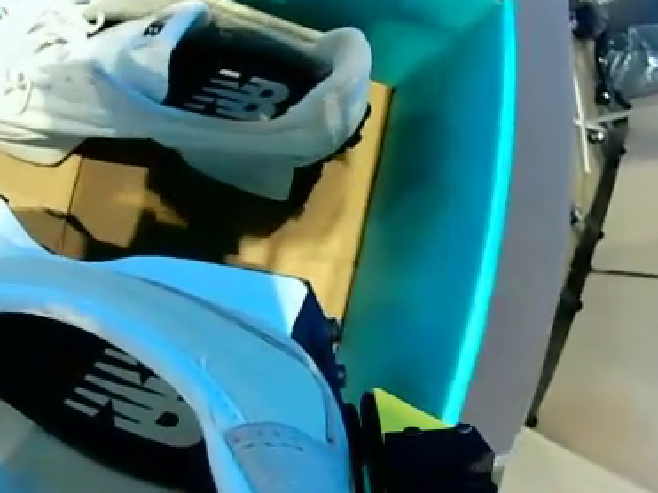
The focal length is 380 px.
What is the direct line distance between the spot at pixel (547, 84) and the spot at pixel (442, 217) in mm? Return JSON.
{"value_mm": 295}

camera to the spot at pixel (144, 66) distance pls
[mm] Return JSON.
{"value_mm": 127}

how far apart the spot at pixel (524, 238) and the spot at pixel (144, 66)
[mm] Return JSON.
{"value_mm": 339}

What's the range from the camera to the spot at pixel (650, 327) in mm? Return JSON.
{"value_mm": 897}

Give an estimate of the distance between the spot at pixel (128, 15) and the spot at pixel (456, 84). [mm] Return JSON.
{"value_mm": 179}

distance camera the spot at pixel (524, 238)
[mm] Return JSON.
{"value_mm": 329}

